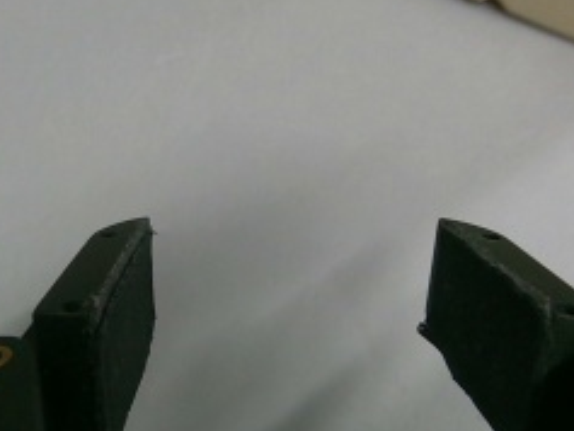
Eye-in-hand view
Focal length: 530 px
- Find the depth of the surface at (144, 129). Answer in cm. Return JSON.
- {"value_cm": 15.7}
- Which is closer to where the photo was taken from, the surface at (20, 44) or the surface at (44, 209)? Return JSON.
- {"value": "surface at (44, 209)"}
- Range to the surface at (422, 182) (cm)? Return JSON.
- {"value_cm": 16.5}
- how far away is the surface at (20, 44) from the surface at (386, 6)
Answer in cm. Return JSON.
- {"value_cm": 13.1}
- Next, the distance between the surface at (44, 209) and the surface at (422, 182). Answer in cm. Return JSON.
- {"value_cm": 11.1}
- Can you tell how far the surface at (386, 6) is from the camera (cm)? Return JSON.
- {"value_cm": 20.2}
- Need depth of the surface at (408, 359) from the camera. Answer in cm. Return JSON.
- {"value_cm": 13.7}
